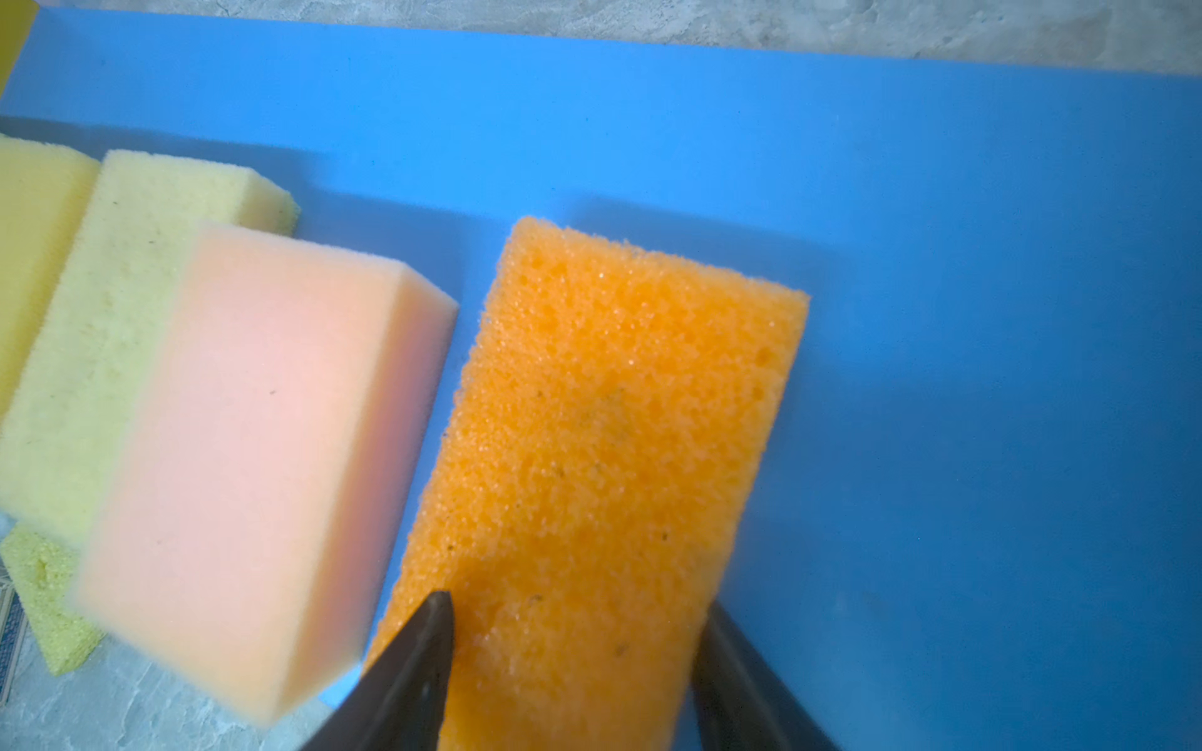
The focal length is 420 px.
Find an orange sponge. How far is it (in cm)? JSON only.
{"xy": [628, 366], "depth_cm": 9.1}
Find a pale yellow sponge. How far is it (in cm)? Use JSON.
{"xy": [156, 196], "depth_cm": 13.6}
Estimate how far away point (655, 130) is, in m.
0.121
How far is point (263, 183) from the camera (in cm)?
13.3
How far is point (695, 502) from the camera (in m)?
0.084
